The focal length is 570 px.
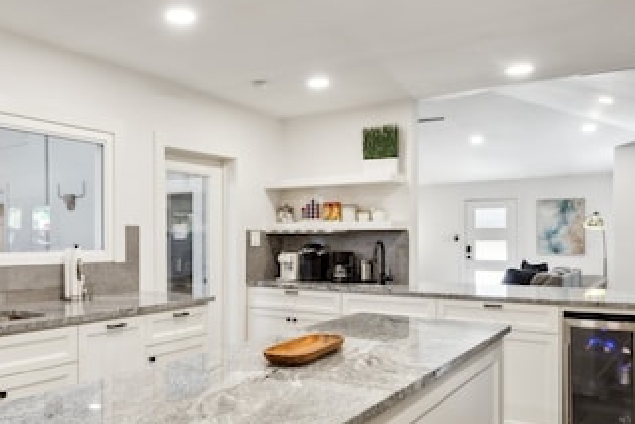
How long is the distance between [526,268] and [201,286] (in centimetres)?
643

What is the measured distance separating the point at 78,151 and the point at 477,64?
2.65m

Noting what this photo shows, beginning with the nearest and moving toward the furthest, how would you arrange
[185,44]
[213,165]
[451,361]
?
[451,361] < [185,44] < [213,165]

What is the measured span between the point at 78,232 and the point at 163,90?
4.17 feet

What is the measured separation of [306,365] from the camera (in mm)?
1757

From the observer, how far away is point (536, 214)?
11990mm

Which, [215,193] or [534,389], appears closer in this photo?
[534,389]

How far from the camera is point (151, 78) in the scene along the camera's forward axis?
3951 mm

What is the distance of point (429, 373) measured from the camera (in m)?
1.68

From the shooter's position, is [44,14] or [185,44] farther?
[185,44]

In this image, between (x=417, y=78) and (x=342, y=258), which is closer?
(x=417, y=78)

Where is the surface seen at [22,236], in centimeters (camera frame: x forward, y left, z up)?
(302, 170, -14)

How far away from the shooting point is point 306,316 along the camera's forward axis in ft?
15.5

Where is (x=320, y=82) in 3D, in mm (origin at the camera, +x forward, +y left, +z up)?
(4333, 19, 947)

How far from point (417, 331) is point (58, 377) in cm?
163

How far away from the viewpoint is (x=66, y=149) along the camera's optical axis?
11.0 feet

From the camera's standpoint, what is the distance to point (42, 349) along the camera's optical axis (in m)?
2.41

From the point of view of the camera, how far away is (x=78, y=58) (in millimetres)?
3370

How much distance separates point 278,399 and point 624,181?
9647 millimetres

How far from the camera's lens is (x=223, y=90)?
439 cm

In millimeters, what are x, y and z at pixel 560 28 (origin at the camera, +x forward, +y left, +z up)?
(3459, -1250, 978)

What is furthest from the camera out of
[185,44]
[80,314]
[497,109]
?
[497,109]

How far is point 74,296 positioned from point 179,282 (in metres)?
1.32
